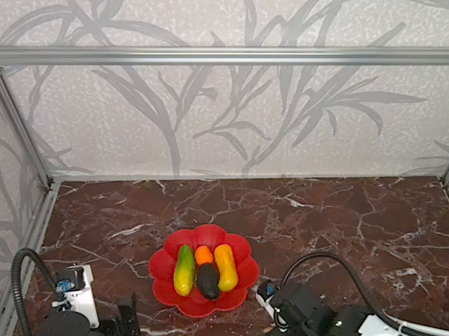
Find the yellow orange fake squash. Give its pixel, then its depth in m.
(229, 279), 0.980 m
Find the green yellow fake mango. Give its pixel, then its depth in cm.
(184, 267), 100.5 cm
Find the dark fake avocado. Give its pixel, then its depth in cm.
(208, 277), 97.8 cm
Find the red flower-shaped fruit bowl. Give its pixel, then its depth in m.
(161, 267), 1.014 m
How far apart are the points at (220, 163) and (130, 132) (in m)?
0.27
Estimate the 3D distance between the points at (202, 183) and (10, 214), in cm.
51.8
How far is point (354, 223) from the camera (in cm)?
113.9
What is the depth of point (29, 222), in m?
1.20
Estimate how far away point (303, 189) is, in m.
1.22
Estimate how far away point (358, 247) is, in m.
1.09
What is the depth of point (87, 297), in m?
0.61
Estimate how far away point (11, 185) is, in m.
1.11
